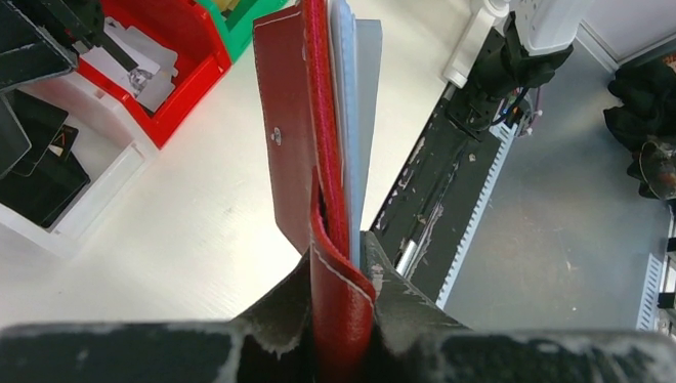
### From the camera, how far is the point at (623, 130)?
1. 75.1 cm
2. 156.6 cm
1.

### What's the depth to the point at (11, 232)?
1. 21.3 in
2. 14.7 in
2.

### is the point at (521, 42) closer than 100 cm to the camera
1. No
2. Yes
2.

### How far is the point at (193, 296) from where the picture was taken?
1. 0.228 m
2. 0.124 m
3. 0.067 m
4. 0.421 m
4.

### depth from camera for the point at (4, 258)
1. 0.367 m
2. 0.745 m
1.

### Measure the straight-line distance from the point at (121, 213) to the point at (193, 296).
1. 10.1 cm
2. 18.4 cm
1.

